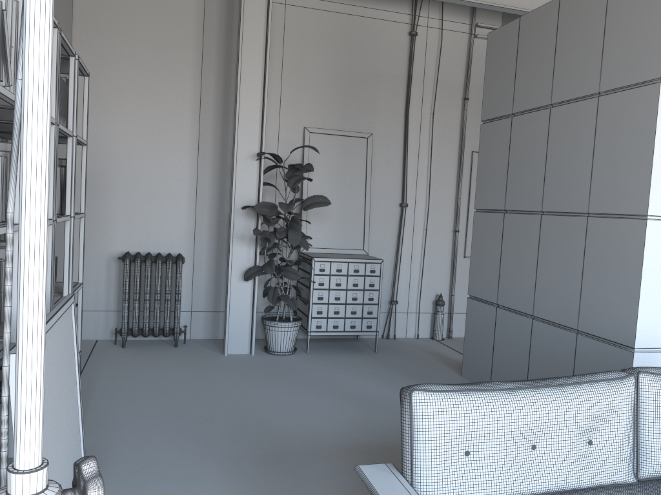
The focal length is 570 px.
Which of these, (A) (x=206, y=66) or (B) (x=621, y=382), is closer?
(B) (x=621, y=382)

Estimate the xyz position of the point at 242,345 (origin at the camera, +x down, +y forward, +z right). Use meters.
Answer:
(1.01, 5.87, -0.90)

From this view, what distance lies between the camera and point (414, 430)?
2064 mm

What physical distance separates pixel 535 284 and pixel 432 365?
1747 mm

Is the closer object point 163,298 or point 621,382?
point 621,382

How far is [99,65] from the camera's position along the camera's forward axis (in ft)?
19.2

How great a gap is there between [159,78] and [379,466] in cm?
508

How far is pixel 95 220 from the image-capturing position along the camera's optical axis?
5980 mm

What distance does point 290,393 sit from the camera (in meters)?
4.73

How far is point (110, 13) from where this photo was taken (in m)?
5.85

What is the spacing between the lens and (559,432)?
2192mm

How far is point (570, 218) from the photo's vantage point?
411 centimetres

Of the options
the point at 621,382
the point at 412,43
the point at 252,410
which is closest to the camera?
the point at 621,382

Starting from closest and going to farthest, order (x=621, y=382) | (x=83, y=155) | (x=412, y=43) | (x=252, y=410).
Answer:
(x=621, y=382) < (x=83, y=155) < (x=252, y=410) < (x=412, y=43)

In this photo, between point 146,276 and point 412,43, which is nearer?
point 146,276

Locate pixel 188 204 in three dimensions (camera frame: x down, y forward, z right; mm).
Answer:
(-467, 6224, -1547)

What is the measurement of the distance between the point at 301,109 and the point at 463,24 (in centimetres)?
229

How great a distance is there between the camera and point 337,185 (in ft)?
21.6

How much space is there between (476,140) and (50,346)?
612 cm

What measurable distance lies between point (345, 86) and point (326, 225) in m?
1.62

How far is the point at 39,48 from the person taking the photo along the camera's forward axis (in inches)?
16.8

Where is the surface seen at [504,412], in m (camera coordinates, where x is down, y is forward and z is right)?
(0.62, 2.13, 0.65)

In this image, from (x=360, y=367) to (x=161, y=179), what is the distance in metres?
2.88
